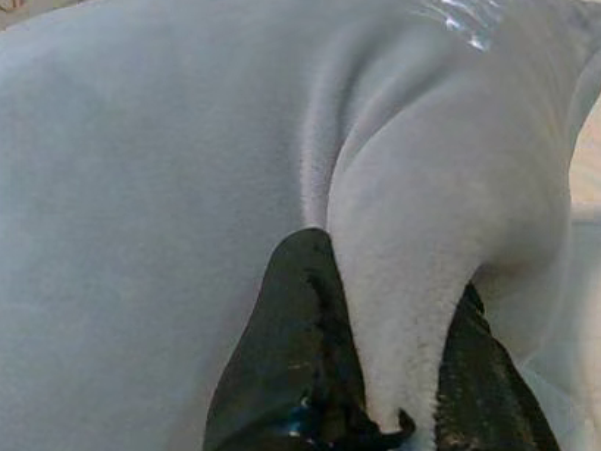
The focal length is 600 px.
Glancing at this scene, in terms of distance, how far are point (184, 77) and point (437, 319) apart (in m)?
0.088

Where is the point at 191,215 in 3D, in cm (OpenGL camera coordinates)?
(-2.0, 0.2, -10.9)

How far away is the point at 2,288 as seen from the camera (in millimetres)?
98

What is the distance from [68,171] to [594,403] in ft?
0.875

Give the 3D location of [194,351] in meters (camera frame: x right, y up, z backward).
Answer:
(-0.016, -0.019, -0.092)

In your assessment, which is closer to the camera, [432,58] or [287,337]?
[287,337]

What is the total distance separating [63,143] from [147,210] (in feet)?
0.083

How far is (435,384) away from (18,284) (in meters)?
0.071

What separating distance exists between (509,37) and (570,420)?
0.193 m

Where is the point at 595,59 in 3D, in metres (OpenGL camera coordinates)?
(0.120, 0.067, -0.240)

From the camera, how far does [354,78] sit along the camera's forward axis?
0.126m

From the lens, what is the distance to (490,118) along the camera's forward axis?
114 millimetres

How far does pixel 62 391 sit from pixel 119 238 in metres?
0.028

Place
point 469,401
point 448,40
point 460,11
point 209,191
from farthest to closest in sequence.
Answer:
point 460,11 > point 448,40 > point 209,191 > point 469,401

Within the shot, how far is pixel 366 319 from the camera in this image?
0.067 m

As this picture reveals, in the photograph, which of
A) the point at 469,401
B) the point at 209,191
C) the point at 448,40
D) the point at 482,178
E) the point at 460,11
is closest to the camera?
the point at 469,401

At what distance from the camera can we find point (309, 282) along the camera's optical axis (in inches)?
2.75

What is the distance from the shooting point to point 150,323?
3.72 inches

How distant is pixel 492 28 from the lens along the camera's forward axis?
0.555 feet

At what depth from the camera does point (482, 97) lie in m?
0.121

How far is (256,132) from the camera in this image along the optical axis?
0.120 m

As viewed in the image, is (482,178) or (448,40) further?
(448,40)

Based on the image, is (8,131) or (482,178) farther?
(8,131)
